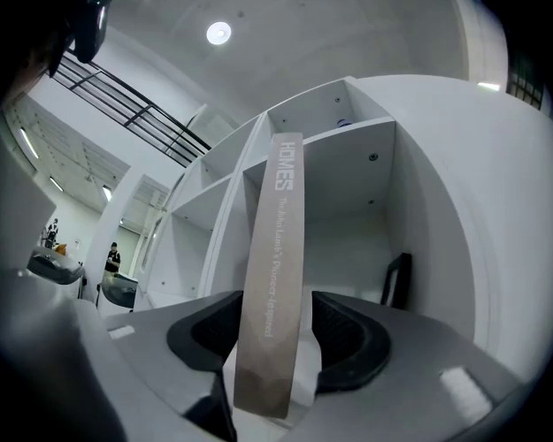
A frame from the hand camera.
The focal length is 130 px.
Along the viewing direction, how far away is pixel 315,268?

325 mm.

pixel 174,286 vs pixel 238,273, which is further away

Pixel 174,286.

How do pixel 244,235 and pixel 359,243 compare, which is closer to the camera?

Pixel 244,235.

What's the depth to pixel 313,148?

194 mm.

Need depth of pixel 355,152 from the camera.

183 mm.

